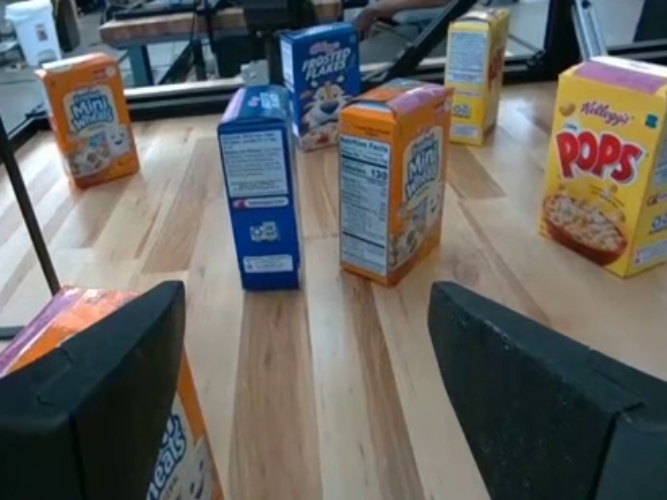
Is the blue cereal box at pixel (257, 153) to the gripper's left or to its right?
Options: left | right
left
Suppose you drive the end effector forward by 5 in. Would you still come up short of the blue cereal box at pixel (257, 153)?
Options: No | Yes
Yes
